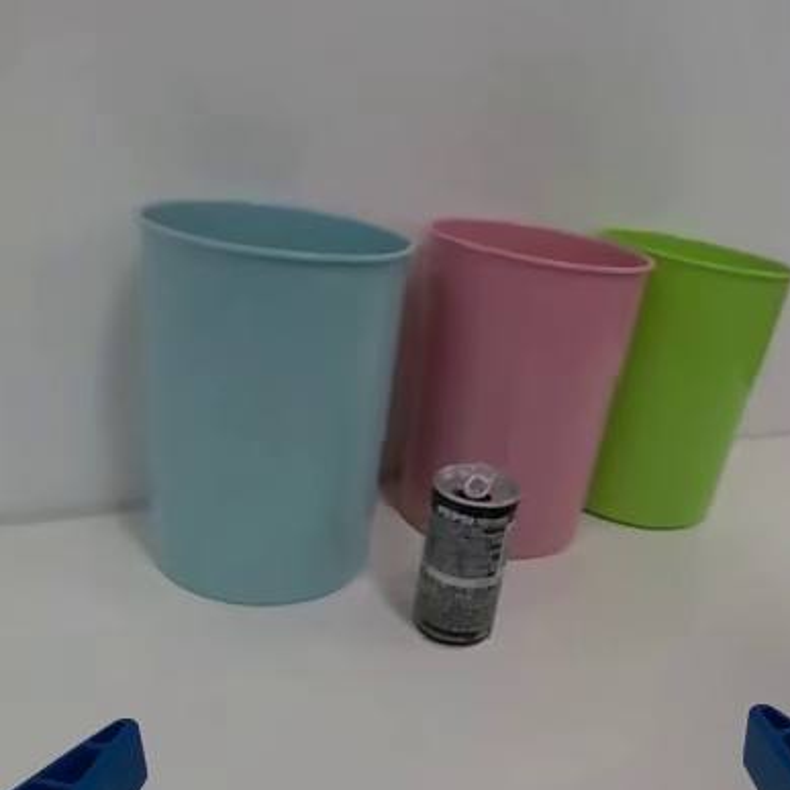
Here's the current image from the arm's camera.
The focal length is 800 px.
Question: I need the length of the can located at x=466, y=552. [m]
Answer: approx. 0.113 metres

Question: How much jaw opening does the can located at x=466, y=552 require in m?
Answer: approx. 0.049 metres

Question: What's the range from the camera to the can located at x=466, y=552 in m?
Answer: approx. 0.468 metres

